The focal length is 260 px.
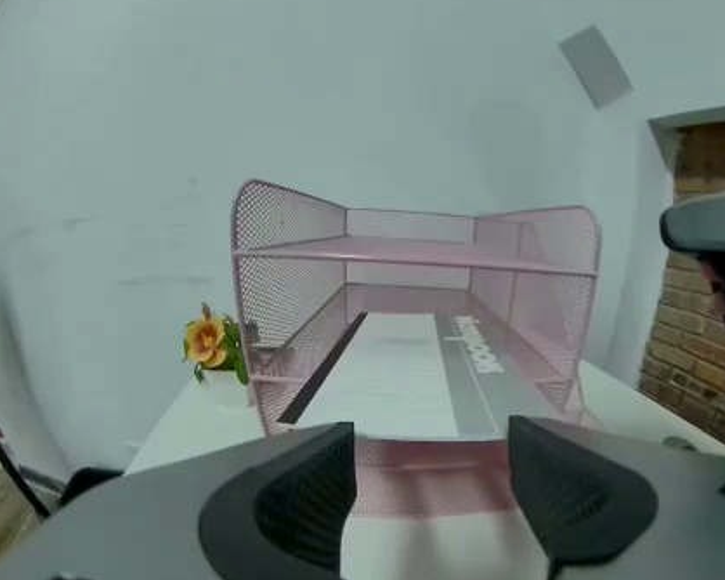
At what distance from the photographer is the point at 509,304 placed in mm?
201

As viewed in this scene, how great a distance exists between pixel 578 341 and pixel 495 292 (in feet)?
0.431

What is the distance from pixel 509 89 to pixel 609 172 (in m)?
0.363

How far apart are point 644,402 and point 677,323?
16.52 inches

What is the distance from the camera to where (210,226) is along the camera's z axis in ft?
1.744

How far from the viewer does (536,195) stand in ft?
1.819

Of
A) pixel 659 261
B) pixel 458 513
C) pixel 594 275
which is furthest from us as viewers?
pixel 659 261

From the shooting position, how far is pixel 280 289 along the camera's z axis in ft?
0.685

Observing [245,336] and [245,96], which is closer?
[245,336]

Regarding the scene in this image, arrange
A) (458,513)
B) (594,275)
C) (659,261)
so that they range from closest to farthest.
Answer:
(594,275) < (458,513) < (659,261)

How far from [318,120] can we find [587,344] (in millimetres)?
891

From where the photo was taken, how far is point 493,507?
0.608 ft

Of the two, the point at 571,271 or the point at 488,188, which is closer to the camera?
the point at 571,271

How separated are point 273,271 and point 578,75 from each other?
0.955m

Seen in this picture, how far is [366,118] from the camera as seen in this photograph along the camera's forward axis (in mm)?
504

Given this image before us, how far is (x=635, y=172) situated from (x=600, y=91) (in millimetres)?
288

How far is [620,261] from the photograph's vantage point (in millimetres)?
464

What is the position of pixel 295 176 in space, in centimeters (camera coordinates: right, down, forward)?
(-14.1, -22.7, 52.3)

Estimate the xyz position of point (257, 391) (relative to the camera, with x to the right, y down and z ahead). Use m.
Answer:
(-0.071, 0.065, 0.168)

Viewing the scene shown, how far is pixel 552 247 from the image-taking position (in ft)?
0.557

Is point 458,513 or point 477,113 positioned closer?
point 458,513

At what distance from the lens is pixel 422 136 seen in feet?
1.692

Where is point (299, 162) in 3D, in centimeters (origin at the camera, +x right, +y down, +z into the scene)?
(-13.5, -25.5, 51.7)
